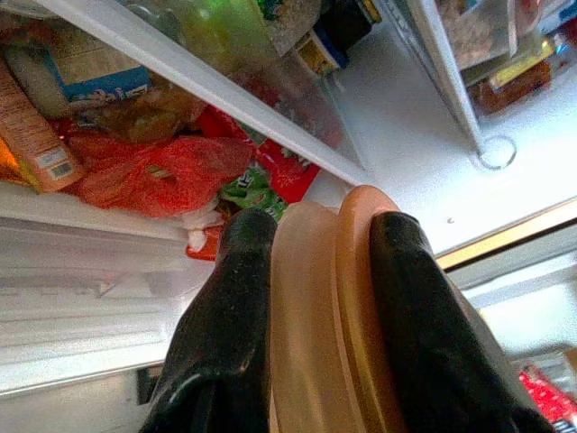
What's the range from the camera to the point at <14, 346>? No need to be exact. Tell me briefly.
Answer:
Maybe 50 cm.
At what distance from the camera does the point at <524, 31> appear? No need to be exact. Tell me briefly.
Answer:
31 cm, roughly.
Say the depth of the container at <330, 315>. No need to be exact. Tell me briefly.
Answer:
About 7 cm.
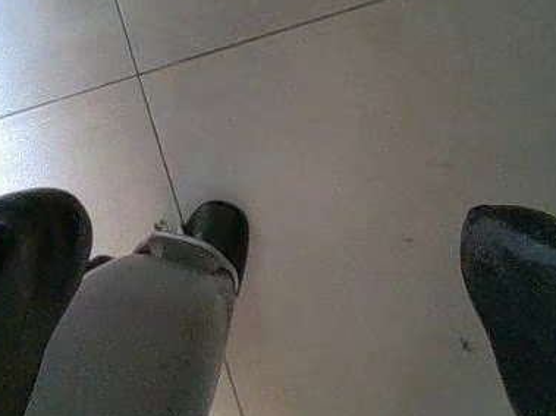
What's the range from the camera to the tiled floor at <386, 44>? No need to be exact. Tell me briefly.
Answer:
Maybe 62 cm.
At what distance from the camera does the point at <313, 179> appear? No need to be exact. Tell me briefly.
Answer:
63 cm, roughly.
Say the depth of the point at <540, 260>. No need to be exact. Tell me briefly.
Answer:
About 8 cm.
